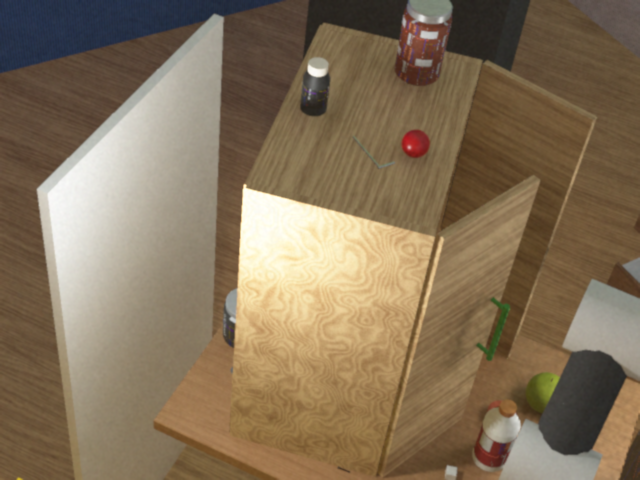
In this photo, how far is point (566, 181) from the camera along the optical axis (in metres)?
1.81

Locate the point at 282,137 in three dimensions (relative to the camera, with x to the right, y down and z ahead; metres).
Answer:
(-0.057, -0.155, 1.608)

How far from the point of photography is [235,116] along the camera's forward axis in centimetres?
383.8

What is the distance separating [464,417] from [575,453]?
580 mm

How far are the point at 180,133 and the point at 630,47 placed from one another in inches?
111.82

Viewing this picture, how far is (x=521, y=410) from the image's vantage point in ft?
6.81

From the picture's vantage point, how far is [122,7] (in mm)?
3972

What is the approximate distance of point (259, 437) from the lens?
1950 mm

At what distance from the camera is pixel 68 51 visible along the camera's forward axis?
3976mm

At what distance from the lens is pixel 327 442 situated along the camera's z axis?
1.90 meters

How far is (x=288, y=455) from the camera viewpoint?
6.410 feet

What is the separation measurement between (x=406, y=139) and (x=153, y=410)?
3.924ft

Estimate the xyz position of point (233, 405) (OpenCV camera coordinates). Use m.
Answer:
(-0.154, 0.295, 1.901)

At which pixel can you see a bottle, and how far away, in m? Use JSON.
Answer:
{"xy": [496, 437], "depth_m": 1.895}

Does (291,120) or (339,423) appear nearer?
(291,120)

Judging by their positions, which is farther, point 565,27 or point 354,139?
point 565,27

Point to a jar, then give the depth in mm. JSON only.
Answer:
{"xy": [423, 41], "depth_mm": 1659}

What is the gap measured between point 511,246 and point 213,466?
1.42m

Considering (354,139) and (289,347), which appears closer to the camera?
(354,139)
